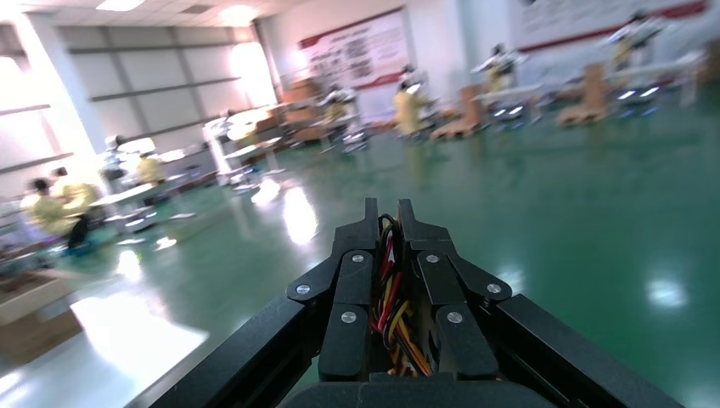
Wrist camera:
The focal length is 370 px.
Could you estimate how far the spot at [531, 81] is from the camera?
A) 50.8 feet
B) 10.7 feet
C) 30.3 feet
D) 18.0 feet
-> D) 18.0 feet
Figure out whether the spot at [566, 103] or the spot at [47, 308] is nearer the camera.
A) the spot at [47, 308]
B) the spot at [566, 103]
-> A) the spot at [47, 308]
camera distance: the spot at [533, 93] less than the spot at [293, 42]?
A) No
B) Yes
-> B) Yes
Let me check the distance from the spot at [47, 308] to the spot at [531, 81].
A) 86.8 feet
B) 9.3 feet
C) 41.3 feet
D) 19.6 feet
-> D) 19.6 feet
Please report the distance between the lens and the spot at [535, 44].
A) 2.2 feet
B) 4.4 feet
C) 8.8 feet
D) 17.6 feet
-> D) 17.6 feet
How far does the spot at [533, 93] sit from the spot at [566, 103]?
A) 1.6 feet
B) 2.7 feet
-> A) 1.6 feet
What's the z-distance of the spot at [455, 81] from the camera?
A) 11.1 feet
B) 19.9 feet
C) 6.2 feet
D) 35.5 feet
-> B) 19.9 feet
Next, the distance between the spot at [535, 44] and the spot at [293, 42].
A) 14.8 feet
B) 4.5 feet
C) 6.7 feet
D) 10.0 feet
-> A) 14.8 feet
